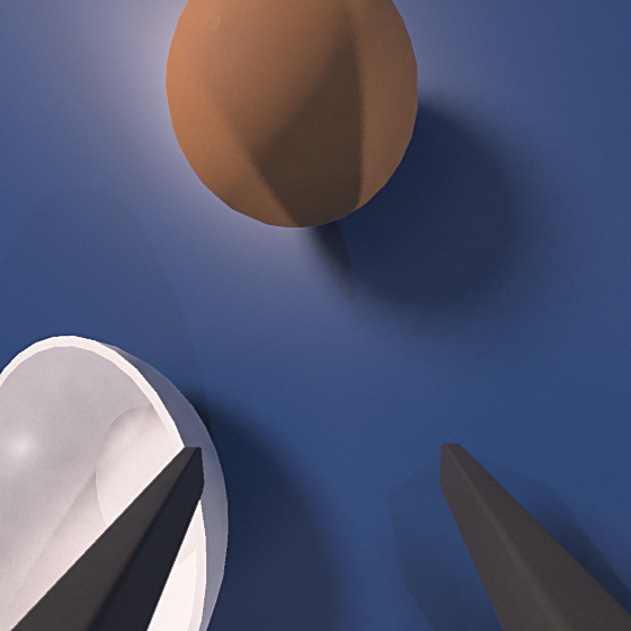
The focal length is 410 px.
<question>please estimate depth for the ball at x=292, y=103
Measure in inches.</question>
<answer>around 2.8in</answer>
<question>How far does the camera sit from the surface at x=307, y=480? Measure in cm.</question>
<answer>around 12.3cm</answer>
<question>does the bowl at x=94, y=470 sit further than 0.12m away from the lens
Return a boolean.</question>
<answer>true</answer>
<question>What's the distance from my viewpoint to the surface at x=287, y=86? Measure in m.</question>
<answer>around 0.070m</answer>
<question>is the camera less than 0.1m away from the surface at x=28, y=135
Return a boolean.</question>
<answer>false</answer>
